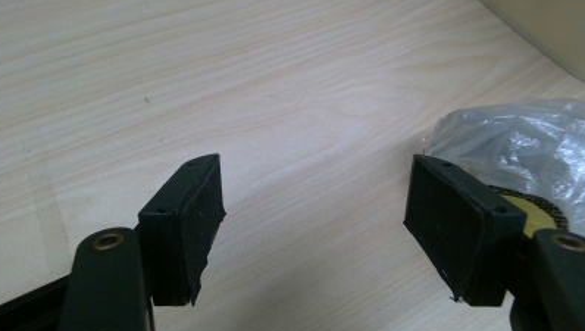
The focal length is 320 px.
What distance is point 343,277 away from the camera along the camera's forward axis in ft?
0.455

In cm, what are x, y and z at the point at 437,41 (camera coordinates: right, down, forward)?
(9.6, -8.2, 20.9)

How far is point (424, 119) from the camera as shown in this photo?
18.0cm

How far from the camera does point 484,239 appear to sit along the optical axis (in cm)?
6.9

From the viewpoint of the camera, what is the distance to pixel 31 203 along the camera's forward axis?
0.480ft

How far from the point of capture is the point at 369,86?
0.620 feet

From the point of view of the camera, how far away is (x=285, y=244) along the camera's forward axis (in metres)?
0.144

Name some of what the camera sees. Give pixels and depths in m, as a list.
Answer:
- wad (524, 149): 0.113 m

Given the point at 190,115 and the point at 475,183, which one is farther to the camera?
the point at 190,115

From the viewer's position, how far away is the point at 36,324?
0.060 m

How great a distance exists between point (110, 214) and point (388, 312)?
0.131m

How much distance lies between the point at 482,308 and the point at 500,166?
6.5 centimetres

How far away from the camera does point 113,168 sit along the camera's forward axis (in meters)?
0.157

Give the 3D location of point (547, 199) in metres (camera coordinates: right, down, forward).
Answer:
(0.086, 0.011, 0.108)

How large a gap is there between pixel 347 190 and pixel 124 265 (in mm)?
114

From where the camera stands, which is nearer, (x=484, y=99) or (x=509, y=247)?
(x=509, y=247)

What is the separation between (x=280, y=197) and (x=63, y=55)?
0.161 metres

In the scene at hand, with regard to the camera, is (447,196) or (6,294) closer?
(447,196)
